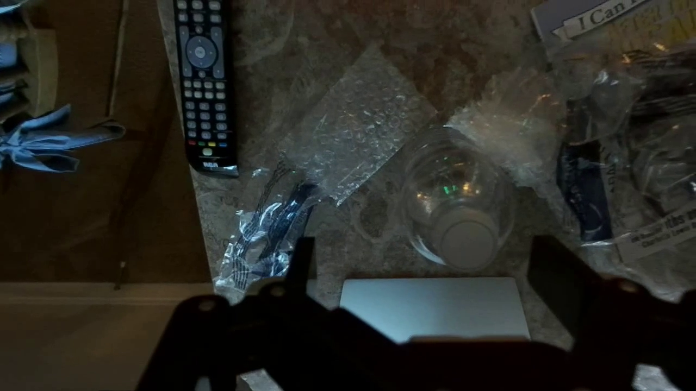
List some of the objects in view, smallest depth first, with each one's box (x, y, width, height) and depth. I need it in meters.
1. clear plastic cup: [400, 128, 115, 142]; 0.192 m
2. book: [531, 0, 165, 55]; 0.310 m
3. black remote control: [173, 0, 66, 178]; 0.347 m
4. bubble wrap: [281, 46, 155, 159]; 0.355 m
5. clear plastic wrapper: [214, 162, 107, 130]; 0.372 m
6. silver rectangular device: [340, 278, 190, 65]; 0.415 m
7. blue fabric ribbon: [0, 105, 125, 68]; 0.649 m

